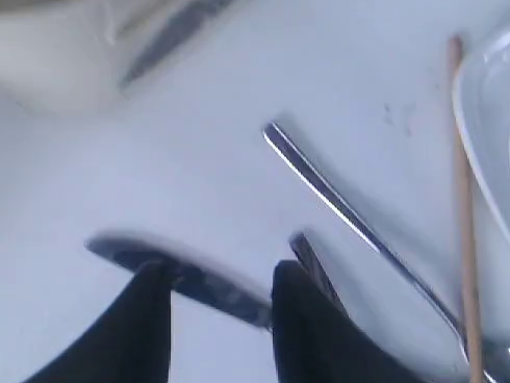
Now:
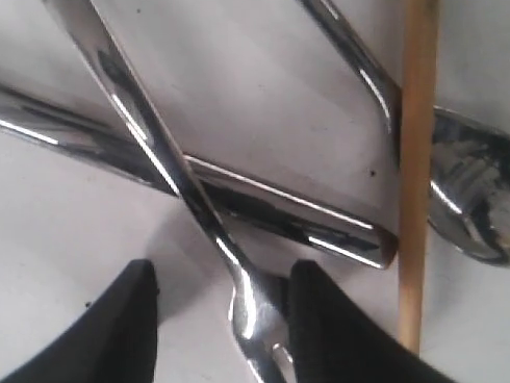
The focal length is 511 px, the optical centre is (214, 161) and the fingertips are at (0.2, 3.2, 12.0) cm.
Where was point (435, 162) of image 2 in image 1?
[485, 363]
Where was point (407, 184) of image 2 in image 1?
[473, 372]
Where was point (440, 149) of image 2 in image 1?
[487, 357]
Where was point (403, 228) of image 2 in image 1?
out of view
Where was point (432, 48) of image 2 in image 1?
[478, 312]
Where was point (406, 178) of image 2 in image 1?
[472, 370]
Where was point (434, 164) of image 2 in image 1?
[485, 364]
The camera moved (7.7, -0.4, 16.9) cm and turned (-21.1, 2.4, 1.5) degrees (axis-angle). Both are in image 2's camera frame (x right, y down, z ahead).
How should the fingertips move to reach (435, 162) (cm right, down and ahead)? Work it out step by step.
In image 1: (485, 363)
Lens distortion: small
Without the rotation = (485, 363) rotated by (21.1, -2.4, -1.5) degrees = (443, 157)
Disparity in x = 443 − 435 = 8 px, too small to triangulate
Depth by eye ≈ 11.1 cm
Right of the camera = (x − centre x) × depth ÷ focal length = (435 − 214) × 11.1 ÷ 511 = 4.8 cm
Down from the camera = (y − centre y) × depth ÷ focal length = (162 − 161) × 11.1 ÷ 511 = 0.0 cm
Offset = (right, down, depth) − fingertips = (4.8, 0.0, 11.1) − (0.2, 3.2, 12.0) = (4.6, -3.2, -0.9) cm
Between the fingers? no
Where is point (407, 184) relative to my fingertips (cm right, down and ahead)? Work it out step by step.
In image 1: (473, 372)
Lens distortion: small, but the point shifts too little to triangulate reliably
Depth by eye ≈ 11.6 cm
Right of the camera = (x − centre x) × depth ÷ focal length = (407 − 214) × 11.6 ÷ 511 = 4.4 cm
Down from the camera = (y − centre y) × depth ÷ focal length = (184 − 161) × 11.6 ÷ 511 = 0.5 cm
Offset = (right, down, depth) − fingertips = (4.4, 0.5, 11.6) − (0.2, 3.2, 12.0) = (4.2, -2.7, -0.4) cm
Between the fingers? no
